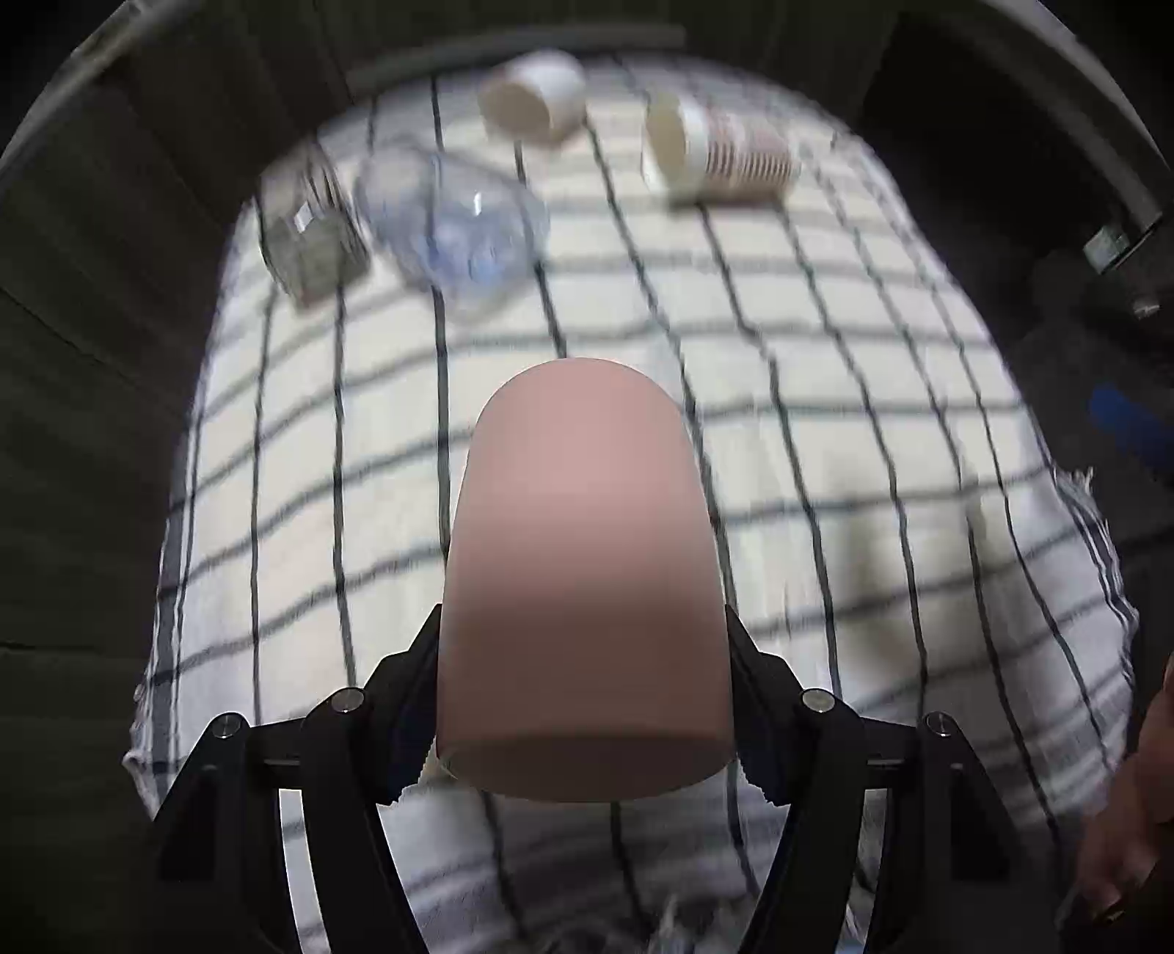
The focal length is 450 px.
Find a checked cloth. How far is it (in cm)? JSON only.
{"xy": [845, 442], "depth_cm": 20.8}
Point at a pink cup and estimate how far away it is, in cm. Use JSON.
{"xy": [585, 581], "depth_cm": 7.9}
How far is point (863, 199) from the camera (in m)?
0.259
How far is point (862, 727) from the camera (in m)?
0.061
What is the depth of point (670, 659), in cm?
7.5
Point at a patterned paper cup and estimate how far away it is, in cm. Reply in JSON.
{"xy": [724, 155], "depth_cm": 20.1}
